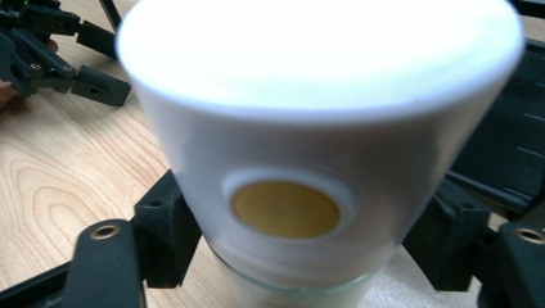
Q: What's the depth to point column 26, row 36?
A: Seen from the camera, point column 26, row 36 lies at a depth of 19.1 cm.
